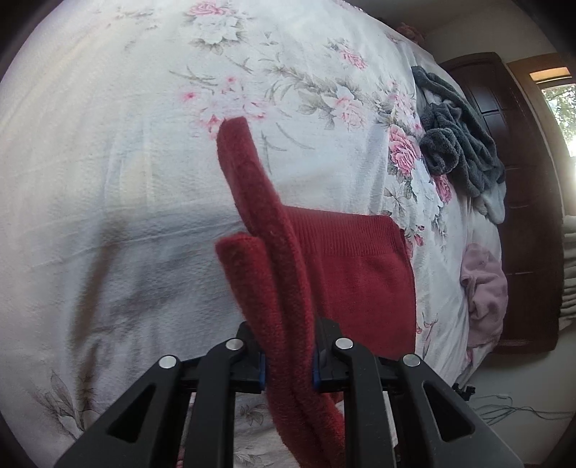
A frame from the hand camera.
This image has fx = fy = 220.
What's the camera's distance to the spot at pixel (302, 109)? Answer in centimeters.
34.1 cm
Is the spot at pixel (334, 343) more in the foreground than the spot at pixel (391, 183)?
yes
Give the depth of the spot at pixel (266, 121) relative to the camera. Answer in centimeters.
30.6 cm
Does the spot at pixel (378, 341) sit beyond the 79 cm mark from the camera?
no
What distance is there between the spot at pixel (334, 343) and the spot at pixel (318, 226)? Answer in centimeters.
24.5 cm
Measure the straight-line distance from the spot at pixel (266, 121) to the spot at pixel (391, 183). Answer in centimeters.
27.7 cm
